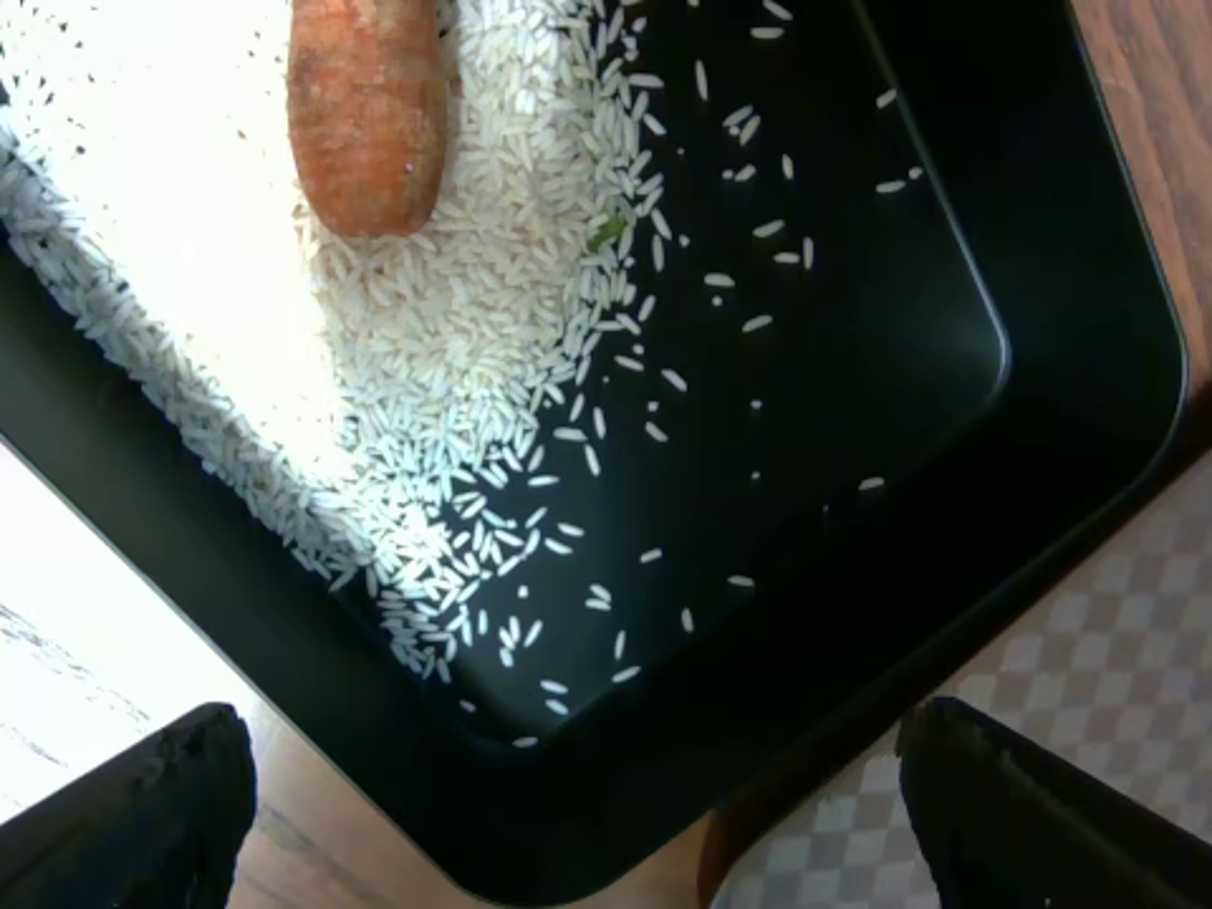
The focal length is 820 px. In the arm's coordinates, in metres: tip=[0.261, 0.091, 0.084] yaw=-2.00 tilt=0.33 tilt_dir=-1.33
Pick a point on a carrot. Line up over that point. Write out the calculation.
Carrot: at (367, 79)
Going straight down, the gripper lands at: (461, 504)
Offset right in the image ~ -0.016 m
Offset up in the image ~ 0.082 m
Image right, in the arm's axes = (cos(yaw), sin(yaw)) = (cos(-2.00), sin(-2.00)) = (-0.416, -0.909)
Image up, in the arm's axes = (-sin(yaw), cos(yaw)) = (0.909, -0.416)
Move = offset right * image right + offset up * image up = -0.016 * (-0.416, -0.909) + 0.082 * (0.909, -0.416) = (0.081, -0.020) m
Target = tip + move = (0.261, 0.091) + (0.081, -0.020) = (0.342, 0.071) m
Distance to move = sqrt(0.081**2 + (-0.020)**2) = 0.083 m
Lined up before moving (within 0.02 m)? 0.083 >= 0.02, so no
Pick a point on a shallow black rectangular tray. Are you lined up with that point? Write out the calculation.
Shallow black rectangular tray: at (996, 362)
Going straight down, the gripper lands at: (461, 504)
Offset right in the image ~ 0.136 m
Offset up in the image ~ 0.028 m
Image right, in the arm's axes = (cos(yaw), sin(yaw)) = (cos(-2.00), sin(-2.00)) = (-0.416, -0.909)
Image up, in the arm's axes = (-sin(yaw), cos(yaw)) = (0.909, -0.416)
Move = offset right * image right + offset up * image up = 0.136 * (-0.416, -0.909) + 0.028 * (0.909, -0.416) = (-0.031, -0.135) m
Target = tip + move = (0.261, 0.091) + (-0.031, -0.135) = (0.230, -0.044) m
Distance to move = sqrt((-0.031)**2 + (-0.135)**2) = 0.139 m
Lined up (within 0.02 m)? 0.139 >= 0.02, so no
